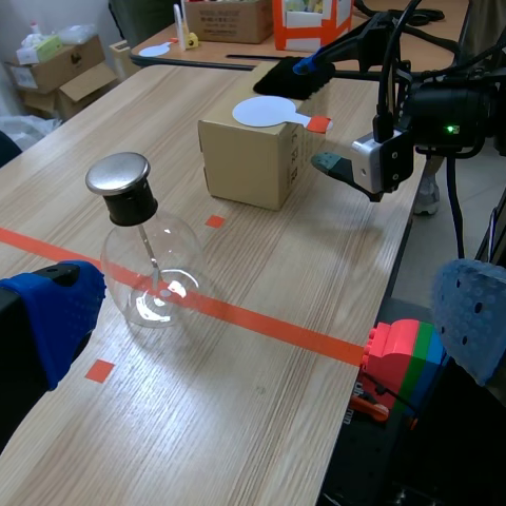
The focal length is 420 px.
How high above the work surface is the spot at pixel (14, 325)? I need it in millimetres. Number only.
260

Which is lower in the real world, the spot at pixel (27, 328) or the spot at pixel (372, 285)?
spot at pixel (372, 285)

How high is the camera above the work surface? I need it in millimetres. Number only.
321

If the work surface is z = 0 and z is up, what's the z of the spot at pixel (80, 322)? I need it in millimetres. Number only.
244

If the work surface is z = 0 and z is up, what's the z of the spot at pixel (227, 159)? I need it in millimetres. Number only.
62

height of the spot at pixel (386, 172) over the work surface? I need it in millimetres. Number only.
106

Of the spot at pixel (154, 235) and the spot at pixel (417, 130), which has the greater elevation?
spot at pixel (417, 130)

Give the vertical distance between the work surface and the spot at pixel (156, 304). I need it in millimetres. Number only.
33

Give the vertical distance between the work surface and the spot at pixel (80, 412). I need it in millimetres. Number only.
0

